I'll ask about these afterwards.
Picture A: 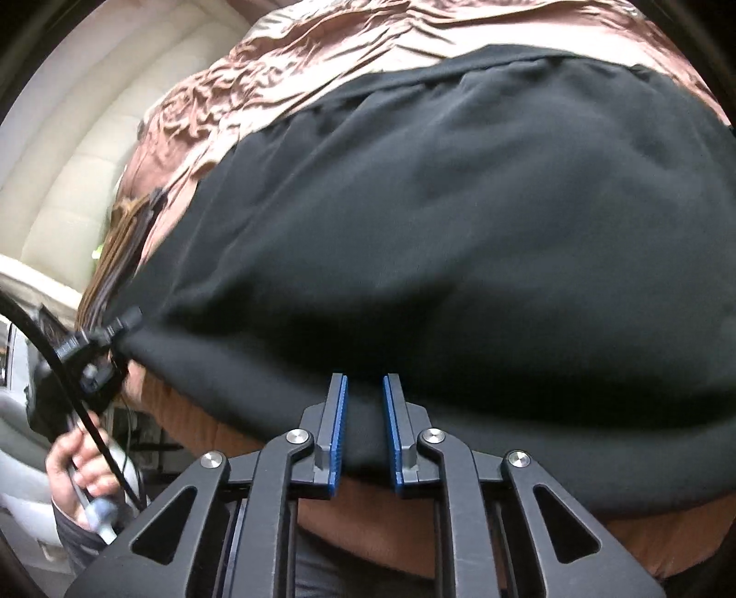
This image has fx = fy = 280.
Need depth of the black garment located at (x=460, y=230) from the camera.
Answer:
~4.6 in.
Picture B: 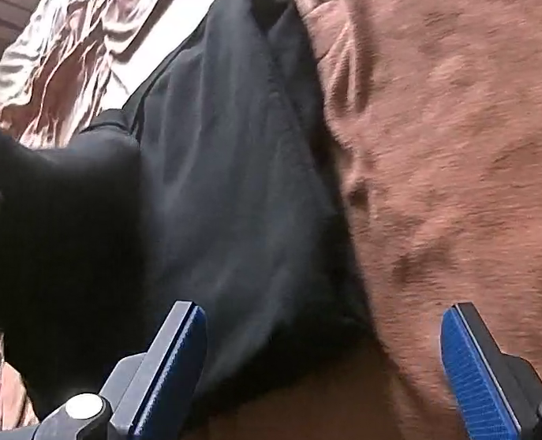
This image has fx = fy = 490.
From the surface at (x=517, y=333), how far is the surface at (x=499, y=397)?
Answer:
~4.1 in.
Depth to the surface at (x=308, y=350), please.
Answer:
~8.8 in.
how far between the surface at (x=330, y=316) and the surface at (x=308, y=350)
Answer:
~0.9 in.
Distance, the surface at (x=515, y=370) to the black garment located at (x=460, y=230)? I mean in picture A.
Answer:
~2.4 in.
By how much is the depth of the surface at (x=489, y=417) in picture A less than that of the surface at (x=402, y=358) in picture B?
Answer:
3.8 in.
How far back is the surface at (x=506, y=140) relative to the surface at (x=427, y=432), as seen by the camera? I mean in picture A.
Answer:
~1.7 in.
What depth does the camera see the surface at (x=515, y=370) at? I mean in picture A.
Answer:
~3.8 in.
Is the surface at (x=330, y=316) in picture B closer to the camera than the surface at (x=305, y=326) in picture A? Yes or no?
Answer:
No.
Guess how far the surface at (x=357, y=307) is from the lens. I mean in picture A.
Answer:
~4.8 in.
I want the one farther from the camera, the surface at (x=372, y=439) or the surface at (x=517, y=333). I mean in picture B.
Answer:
The surface at (x=372, y=439).
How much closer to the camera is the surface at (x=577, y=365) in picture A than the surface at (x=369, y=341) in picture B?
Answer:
5.2 in.
